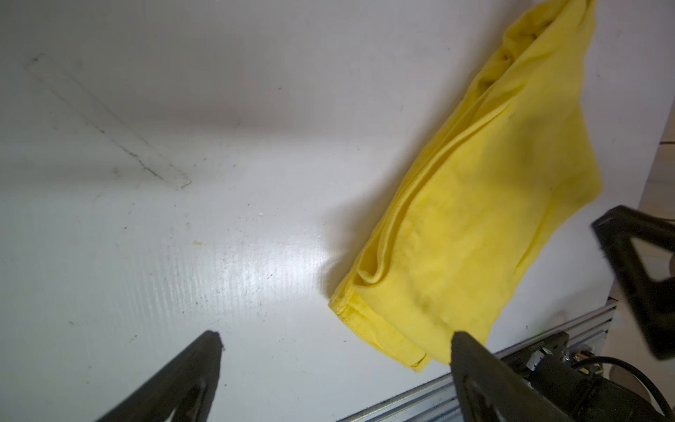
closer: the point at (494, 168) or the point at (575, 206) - the point at (494, 168)
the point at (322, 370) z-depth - 9.6 inches
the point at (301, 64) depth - 6.7 inches
